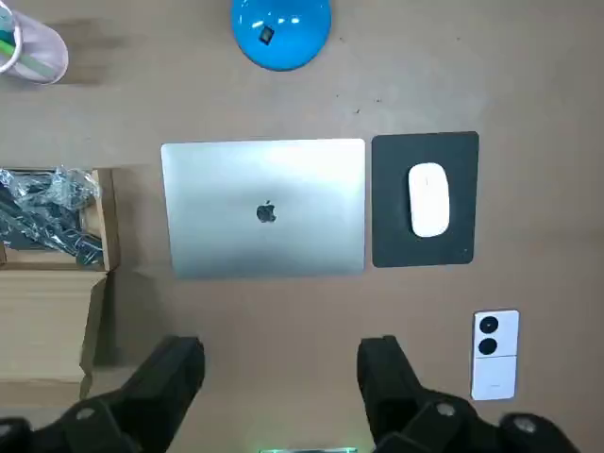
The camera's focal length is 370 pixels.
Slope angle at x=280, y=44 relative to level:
6 degrees
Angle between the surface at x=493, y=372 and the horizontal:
0 degrees
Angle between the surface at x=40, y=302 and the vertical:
61 degrees
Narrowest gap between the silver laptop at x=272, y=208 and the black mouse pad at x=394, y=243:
1.3 cm
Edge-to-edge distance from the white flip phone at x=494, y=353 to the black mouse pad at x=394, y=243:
9.1 cm
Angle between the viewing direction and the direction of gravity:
11 degrees
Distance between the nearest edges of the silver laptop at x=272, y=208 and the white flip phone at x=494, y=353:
20.8 cm
